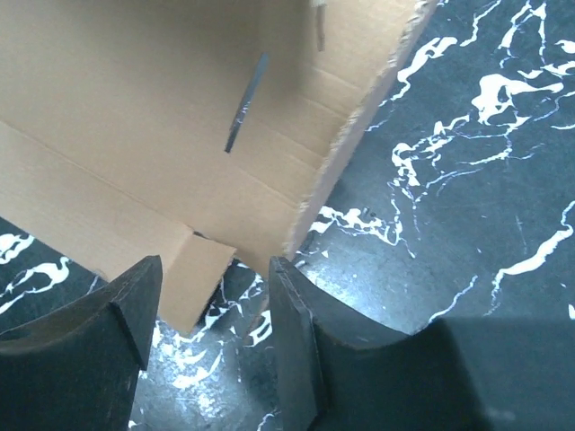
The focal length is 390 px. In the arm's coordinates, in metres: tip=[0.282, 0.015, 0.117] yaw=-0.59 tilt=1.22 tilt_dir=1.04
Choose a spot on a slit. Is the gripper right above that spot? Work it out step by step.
Slit: at (246, 103)
Where the gripper would land: (242, 301)
Error right in the picture: about 0.012 m
Error up in the picture: about 0.099 m
Picture right, in the arm's axes = (cos(yaw), sin(yaw)) = (cos(-0.59), sin(-0.59)) = (0.831, -0.556)
Picture up, in the arm's axes = (-sin(yaw), cos(yaw)) = (0.556, 0.831)
Move = error right * picture right + error up * picture up = 0.012 * (0.831, -0.556) + 0.099 * (0.556, 0.831) = (0.065, 0.076) m
Target = tip + move = (0.282, 0.015) + (0.065, 0.076) = (0.347, 0.091) m
Distance to move = sqrt(0.065^2 + 0.076^2) = 0.100 m
Lined up (within 0.02 m)? 0.100 >= 0.02, so no
